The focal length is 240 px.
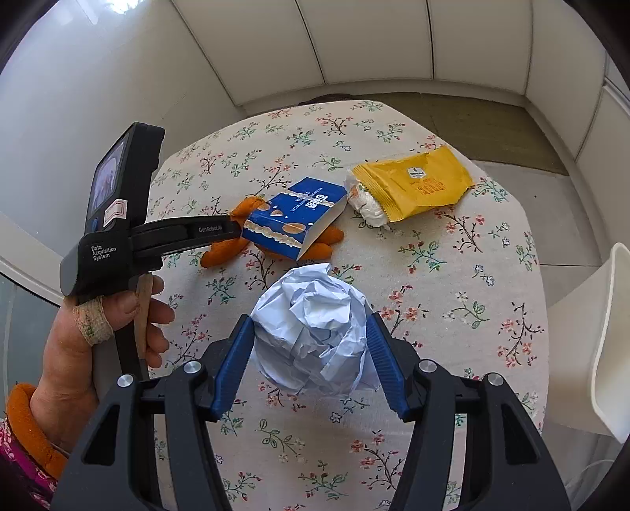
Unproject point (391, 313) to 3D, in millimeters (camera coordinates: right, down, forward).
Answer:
(65, 43, 184)

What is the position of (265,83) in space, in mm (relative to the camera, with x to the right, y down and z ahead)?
(-171, -685, 745)

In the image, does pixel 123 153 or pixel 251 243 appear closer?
pixel 123 153

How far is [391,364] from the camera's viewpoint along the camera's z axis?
0.250ft

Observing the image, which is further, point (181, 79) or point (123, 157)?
point (181, 79)

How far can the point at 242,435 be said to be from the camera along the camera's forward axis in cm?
16.9

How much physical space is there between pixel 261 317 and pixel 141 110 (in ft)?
2.35

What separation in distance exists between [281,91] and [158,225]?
36.24 inches

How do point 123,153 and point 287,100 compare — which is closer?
point 123,153

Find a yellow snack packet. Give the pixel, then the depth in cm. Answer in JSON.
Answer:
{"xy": [414, 185], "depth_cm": 21.2}

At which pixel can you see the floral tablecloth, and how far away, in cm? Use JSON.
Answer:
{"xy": [453, 314], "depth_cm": 16.7}

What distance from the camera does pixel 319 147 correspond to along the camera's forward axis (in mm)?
284

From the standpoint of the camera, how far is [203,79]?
64.7 cm

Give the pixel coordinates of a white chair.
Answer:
(608, 342)

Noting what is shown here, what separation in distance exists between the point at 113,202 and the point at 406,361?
0.16 meters

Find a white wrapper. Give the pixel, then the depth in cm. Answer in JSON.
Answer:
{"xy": [367, 202], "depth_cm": 20.7}

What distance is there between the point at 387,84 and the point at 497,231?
81.3cm

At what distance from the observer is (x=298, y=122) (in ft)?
1.05

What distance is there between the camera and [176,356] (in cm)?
22.2

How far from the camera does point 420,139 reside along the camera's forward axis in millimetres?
260

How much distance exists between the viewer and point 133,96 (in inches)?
16.24
